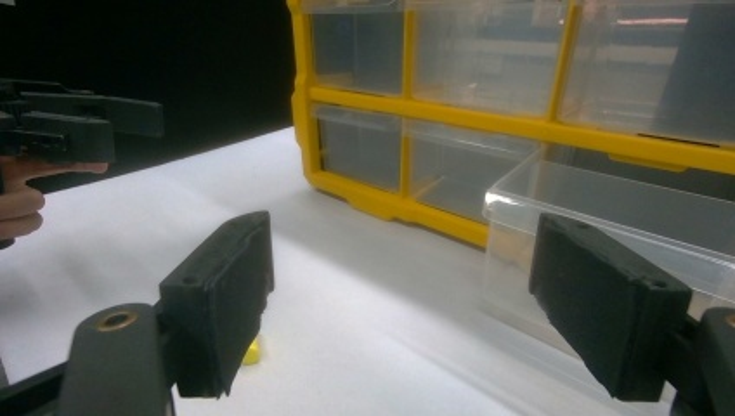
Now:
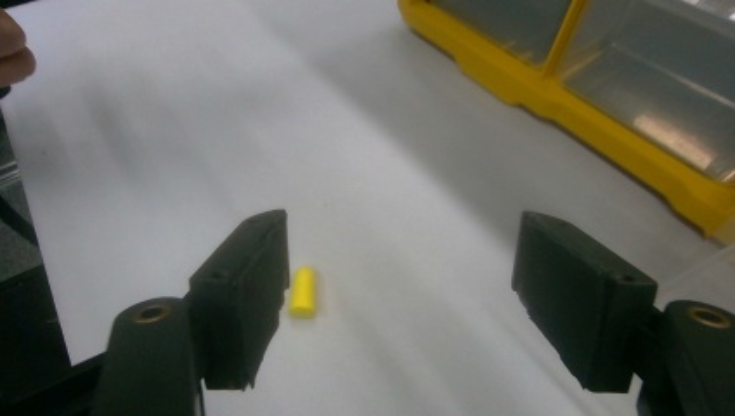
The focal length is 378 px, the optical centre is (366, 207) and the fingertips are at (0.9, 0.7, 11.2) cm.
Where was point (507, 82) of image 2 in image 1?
[382, 206]
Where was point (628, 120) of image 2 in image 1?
[461, 213]
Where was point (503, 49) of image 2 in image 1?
[377, 188]
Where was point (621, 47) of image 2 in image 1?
[449, 178]
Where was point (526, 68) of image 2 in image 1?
[392, 195]
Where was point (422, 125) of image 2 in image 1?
[330, 240]
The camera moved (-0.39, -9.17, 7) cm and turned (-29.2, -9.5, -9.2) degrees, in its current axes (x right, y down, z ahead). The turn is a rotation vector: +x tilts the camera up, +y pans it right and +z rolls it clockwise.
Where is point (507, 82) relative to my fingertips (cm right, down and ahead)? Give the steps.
In image 1: (382, 206)
Lens distortion: small
Without the rotation = (382, 206) rotated by (29.2, 9.5, 9.2) degrees = (472, 1)
Disparity in y = 1 - 82 = -81 px
Pixels from centre = 1 - 207 = -206 px
Depth = (focal length · move down - pixels from centre · move ahead) / disparity = (378 · (-9.17) - (-206) · 7) / (-81) = (-3466.26 - (-1442)) / (-81) = -2024.26 / (-81) = 25.0 cm
Right of the camera = (x - centre x) · depth / focal length = (507 - 366) · 25.0 / 378 = 9.3 cm
Down from the camera = (y - centre y) · depth / focal length = (82 - 207) · 25.0 / 378 = -8.3 cm
Offset = (right, down, depth) - fingertips = (9.3, -8.3, 25.0) - (0.9, 0.7, 11.2) = (8.4, -9.0, 13.8) cm
Would the fingertips close on that exact spot? no
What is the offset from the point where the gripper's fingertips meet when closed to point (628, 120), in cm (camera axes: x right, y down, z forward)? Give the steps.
In image 1: (461, 213)
Lens distortion: small
Without the rotation = (461, 213) rotated by (29.2, 9.5, 9.2) degrees = (564, 23)
Disparity in y = 23 - 120 = -97 px
Pixels from centre = 23 - 207 = -184 px
Depth = (focal length · move down - pixels from centre · move ahead) / disparity = (378 · (-9.17) - (-184) · 7) / (-97) = (-3466.26 - (-1288)) / (-97) = -2178.26 / (-97) = 22.5 cm
Right of the camera ≈ 15.7 cm
Down from the camera ≈ -5.3 cm
Offset = (right, down, depth) - fingertips = (15.7, -5.3, 22.5) - (0.9, 0.7, 11.2) = (14.8, -6.0, 11.3) cm
Would the fingertips close on that exact spot? no
